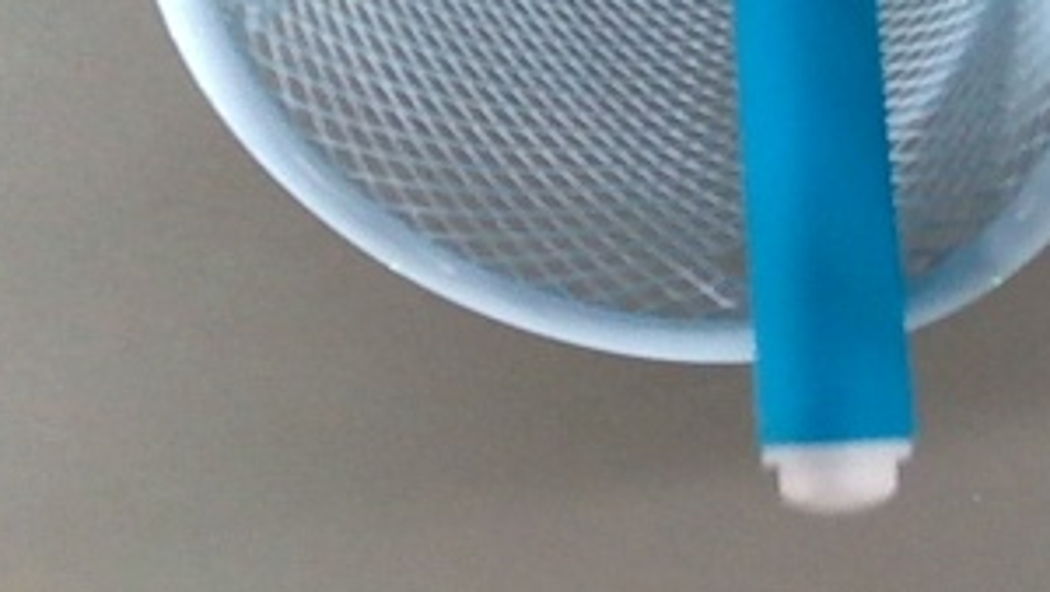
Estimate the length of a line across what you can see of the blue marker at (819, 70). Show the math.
True size ≈ 1.4 cm
Edges: (740, 76), (879, 67)
Apparent size = √((879 − 740)² + (76 − 67)²) = 139 px
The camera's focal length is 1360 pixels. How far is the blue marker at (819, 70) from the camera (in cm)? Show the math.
Distance from the camera = focal length × true size ÷ apparent size = 1360 × 1.4 ÷ 139 = 13.7 cm
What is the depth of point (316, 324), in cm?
33.9
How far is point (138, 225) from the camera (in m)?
0.32
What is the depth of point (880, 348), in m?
0.13
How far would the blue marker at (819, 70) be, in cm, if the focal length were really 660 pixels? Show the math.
Distance from the camera = focal length × true size ÷ apparent size = 660 × 1.4 ÷ 139 = 6.6 cm
